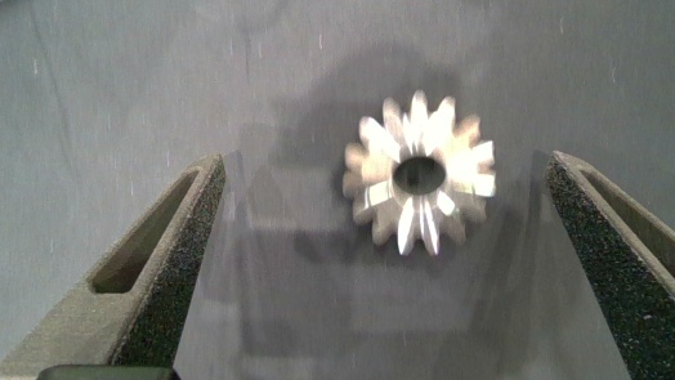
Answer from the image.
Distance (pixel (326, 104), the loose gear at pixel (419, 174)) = 4 centimeters
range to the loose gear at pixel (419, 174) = 12 centimeters
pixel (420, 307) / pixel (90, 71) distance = 14 centimeters
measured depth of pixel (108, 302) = 8 centimeters
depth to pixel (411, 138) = 11 centimeters
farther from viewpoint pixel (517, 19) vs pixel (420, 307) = pixel (420, 307)
